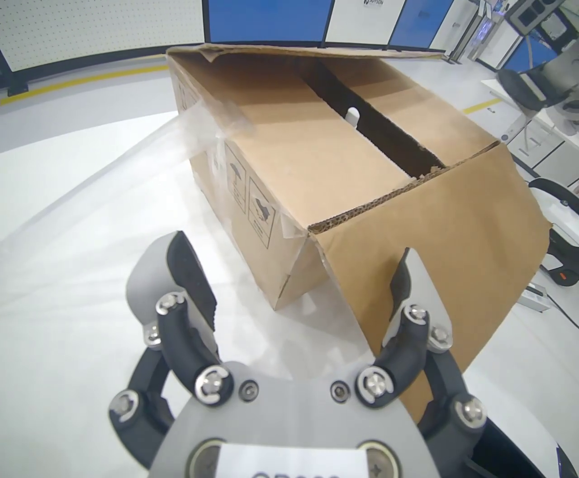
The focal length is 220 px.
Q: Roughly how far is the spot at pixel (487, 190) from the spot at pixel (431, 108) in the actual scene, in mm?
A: 142 mm
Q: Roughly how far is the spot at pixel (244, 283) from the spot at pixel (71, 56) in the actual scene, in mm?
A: 2416 mm
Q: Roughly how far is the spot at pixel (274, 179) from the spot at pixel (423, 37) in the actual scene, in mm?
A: 5431 mm
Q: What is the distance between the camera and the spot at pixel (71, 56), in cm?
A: 140.1 cm
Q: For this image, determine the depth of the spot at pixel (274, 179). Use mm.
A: 140 mm
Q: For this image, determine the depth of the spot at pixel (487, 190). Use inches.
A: 7.6 in
